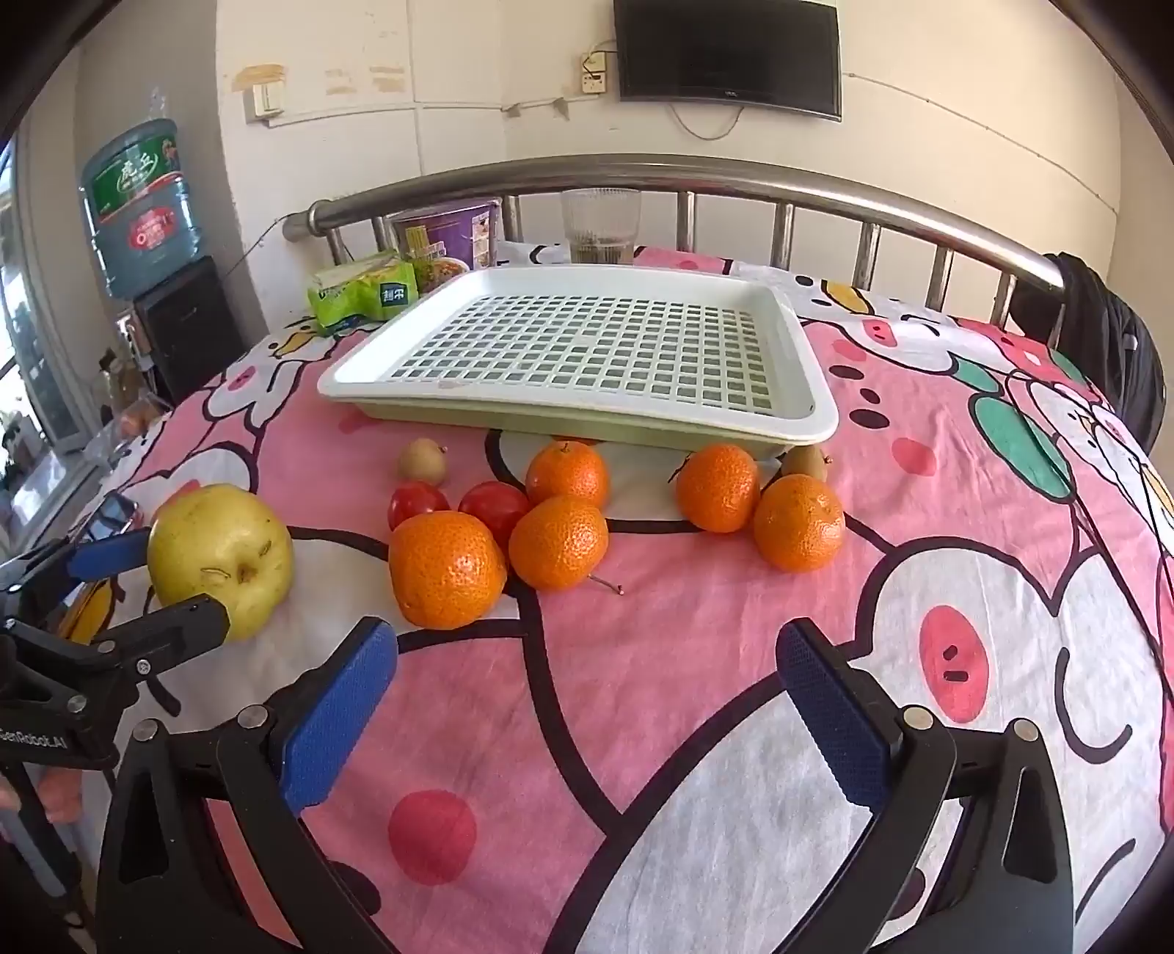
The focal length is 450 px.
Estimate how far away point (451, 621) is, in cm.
15.0
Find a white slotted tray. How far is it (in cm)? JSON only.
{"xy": [605, 352], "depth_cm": 31.4}
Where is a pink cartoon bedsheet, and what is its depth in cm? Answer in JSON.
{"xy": [588, 770], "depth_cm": 12.6}
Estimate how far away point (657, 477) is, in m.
0.226
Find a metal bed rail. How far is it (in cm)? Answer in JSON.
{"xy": [690, 177], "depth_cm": 50.5}
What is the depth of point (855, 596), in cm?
16.6
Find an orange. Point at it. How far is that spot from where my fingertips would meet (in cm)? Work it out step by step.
Where the fingertips would meet: pixel (587, 615), depth ≈ 12.9 cm
Orange: pixel (446, 564), depth ≈ 14.6 cm
Forward = object depth − fingertip depth = 14.6 − 12.9 = 1.7 cm
Right of the fingertips ≈ -4.7 cm
Down from the fingertips ≈ -1.2 cm
Total distance = √(forward² + right² + down²) = √(1.7² + (-4.7)² + (-1.2)²) = 5.1 cm
